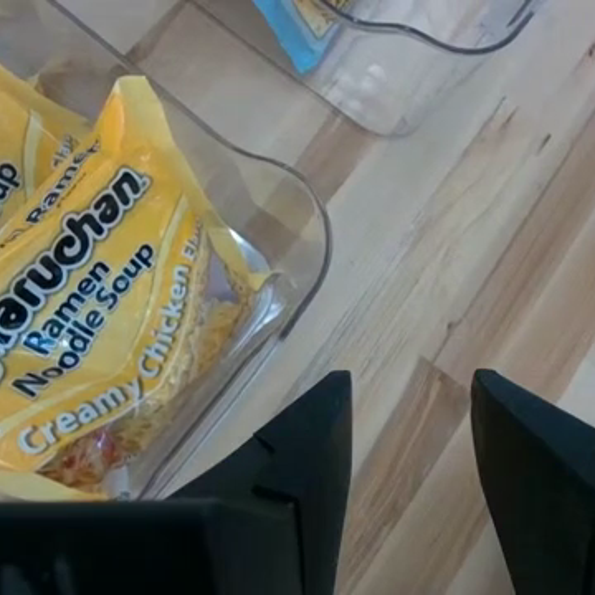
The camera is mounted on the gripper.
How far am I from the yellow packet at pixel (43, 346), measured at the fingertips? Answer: ~12.7 cm
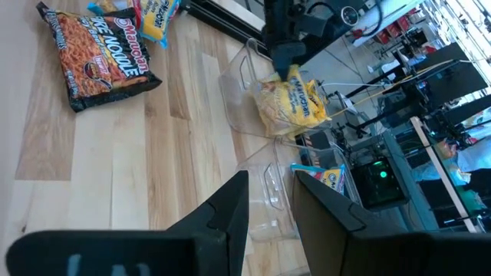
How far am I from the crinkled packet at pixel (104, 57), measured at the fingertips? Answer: ~32.6 cm
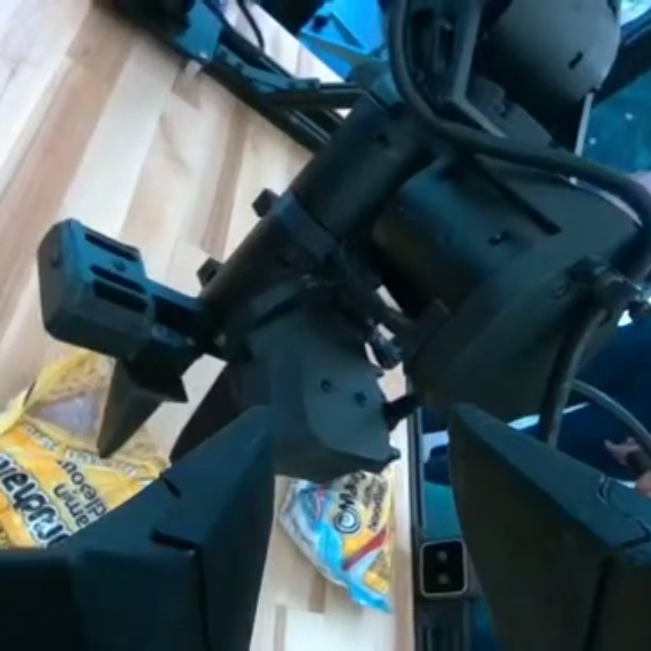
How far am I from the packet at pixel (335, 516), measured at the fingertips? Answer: ~32.2 cm
